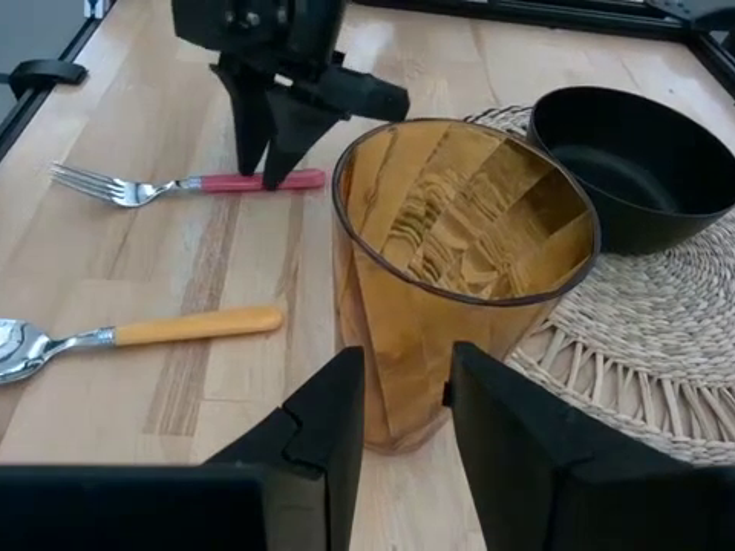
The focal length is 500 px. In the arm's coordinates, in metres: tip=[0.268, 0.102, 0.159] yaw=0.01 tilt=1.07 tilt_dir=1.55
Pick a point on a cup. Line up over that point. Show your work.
Cup: at (469, 234)
Spot straight below the gripper: (355, 543)
Error right in the image ≈ 0.044 m
Error up in the image ≈ 0.102 m
Image right, in the arm's axes = (cos(yaw), sin(yaw)) = (cos(0.01), sin(0.01)) = (1.000, 0.010)
Image up, in the arm's axes = (-sin(yaw), cos(yaw)) = (-0.010, 1.000)
Move = error right × image right + error up × image up = 0.044 × (1.000, 0.010) + 0.102 × (-0.010, 1.000) = (0.043, 0.102) m
Goal = tip + move = (0.268, 0.102) + (0.043, 0.102) = (0.311, 0.204) m
Length of the move = √(0.043² + 0.102²) = 0.111 m
Lined up before the move (within 0.02 m)? 0.111 ≥ 0.02, so no
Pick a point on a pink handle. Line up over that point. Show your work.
Pink handle: at (302, 178)
Spot straight below the gripper: (355, 543)
Error right in the image ≈ -0.043 m
Error up in the image ≈ 0.256 m
Image right, in the arm's axes = (cos(yaw), sin(yaw)) = (cos(0.01), sin(0.01)) = (1.000, 0.010)
Image up, in the arm's axes = (-sin(yaw), cos(yaw)) = (-0.010, 1.000)
Move = error right × image right + error up × image up = -0.043 × (1.000, 0.010) + 0.256 × (-0.010, 1.000) = (-0.046, 0.256) m
Goal = tip + move = (0.268, 0.102) + (-0.046, 0.256) = (0.222, 0.358) m
Length of the move = √((-0.046)² + 0.256²) = 0.260 m
Lined up before the move (within 0.02 m)? 0.260 ≥ 0.02, so no
